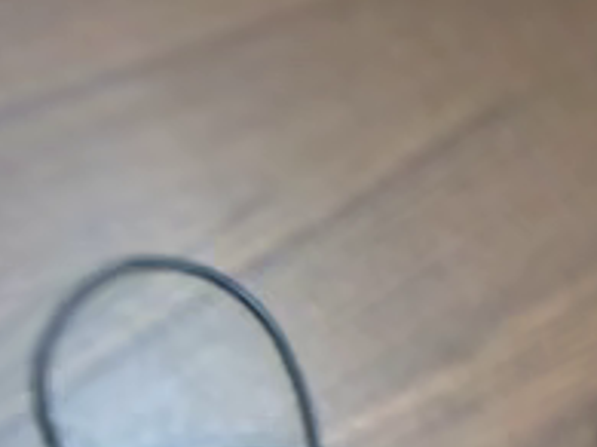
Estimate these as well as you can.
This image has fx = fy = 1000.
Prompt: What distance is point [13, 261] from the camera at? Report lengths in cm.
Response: 48.9 cm from the camera.

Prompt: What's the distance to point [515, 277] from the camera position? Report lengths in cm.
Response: Its depth is about 54.6 cm.

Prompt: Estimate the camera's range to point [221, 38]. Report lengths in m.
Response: Roughly 0.558 m from the viewpoint.

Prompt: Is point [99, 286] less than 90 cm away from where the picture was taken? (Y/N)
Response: Y

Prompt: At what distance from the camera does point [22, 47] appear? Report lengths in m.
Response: Close to 0.530 m.

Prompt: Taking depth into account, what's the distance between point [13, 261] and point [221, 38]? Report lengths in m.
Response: Just about 0.161 m.

